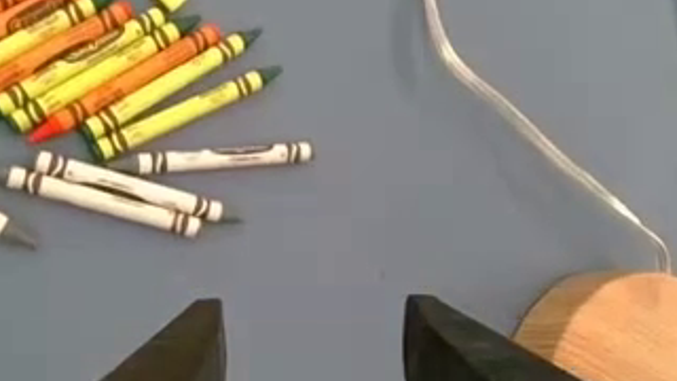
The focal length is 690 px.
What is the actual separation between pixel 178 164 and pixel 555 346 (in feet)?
0.631

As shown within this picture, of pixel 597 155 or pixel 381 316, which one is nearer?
pixel 381 316

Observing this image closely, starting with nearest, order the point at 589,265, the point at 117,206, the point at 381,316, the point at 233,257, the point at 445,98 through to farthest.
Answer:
the point at 117,206
the point at 233,257
the point at 381,316
the point at 445,98
the point at 589,265

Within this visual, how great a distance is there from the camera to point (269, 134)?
0.307m

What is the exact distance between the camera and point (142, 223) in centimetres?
27.6

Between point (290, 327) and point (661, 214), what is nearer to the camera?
point (290, 327)

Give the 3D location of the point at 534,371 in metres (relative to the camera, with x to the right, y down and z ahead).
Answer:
(0.022, 0.021, 0.081)

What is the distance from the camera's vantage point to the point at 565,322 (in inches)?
13.26

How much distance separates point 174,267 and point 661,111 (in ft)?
0.984

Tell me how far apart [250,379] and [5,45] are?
16.7cm

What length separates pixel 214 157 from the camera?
0.288 meters

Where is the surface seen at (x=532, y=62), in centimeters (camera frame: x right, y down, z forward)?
(10.0, -6.7, 38.3)

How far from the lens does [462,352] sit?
8.5 centimetres

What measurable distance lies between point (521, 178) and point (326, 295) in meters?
0.127

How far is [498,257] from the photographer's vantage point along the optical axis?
14.10 inches

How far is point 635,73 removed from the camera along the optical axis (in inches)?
16.49

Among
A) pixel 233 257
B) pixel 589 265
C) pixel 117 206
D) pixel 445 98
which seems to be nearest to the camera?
pixel 117 206

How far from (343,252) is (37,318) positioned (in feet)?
0.446

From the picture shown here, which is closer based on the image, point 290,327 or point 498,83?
point 290,327

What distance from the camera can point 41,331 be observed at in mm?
252

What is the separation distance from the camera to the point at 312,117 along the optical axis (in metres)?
0.318

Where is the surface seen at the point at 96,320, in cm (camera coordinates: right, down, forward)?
(-9.6, 5.1, 26.2)

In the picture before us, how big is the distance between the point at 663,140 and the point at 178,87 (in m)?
0.286
